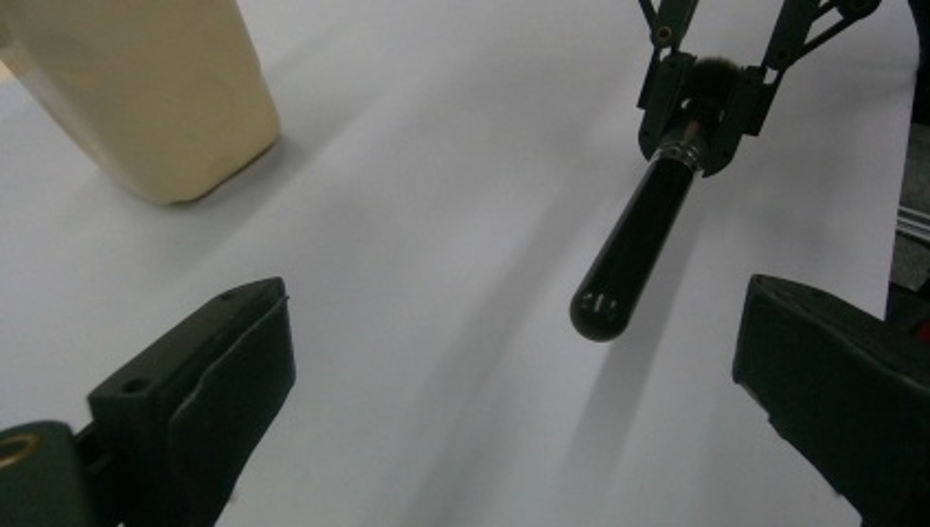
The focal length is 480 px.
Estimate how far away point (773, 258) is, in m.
0.220
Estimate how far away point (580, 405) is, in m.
0.182
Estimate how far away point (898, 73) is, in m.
0.306
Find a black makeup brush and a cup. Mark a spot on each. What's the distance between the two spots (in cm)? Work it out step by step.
Black makeup brush: at (610, 286), depth ≈ 13.1 cm
Cup: at (141, 71), depth ≈ 18.5 cm
Gap across the image ≈ 18.6 cm
Depth gap = 18.5 − 13.1 = 5.4 cm
Distance = √(gap across the image² + depth gap²) = √(18.6² + 5.4²) = 19.4 cm
